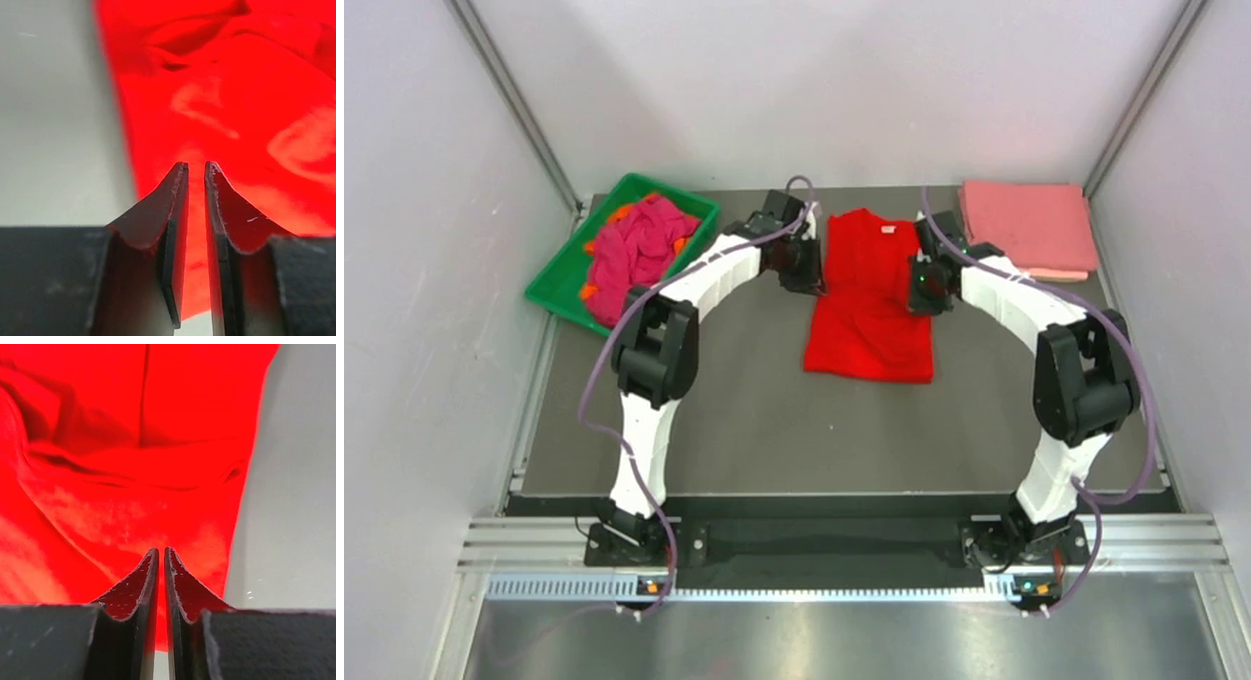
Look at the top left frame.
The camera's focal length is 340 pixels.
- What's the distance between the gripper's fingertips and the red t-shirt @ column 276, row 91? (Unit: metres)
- Around 0.086 m.
